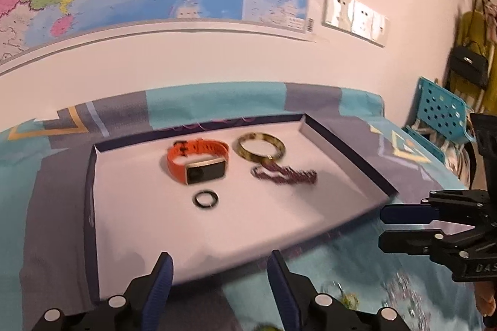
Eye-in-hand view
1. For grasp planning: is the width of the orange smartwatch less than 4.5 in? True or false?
true
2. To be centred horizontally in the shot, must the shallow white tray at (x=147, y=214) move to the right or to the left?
right
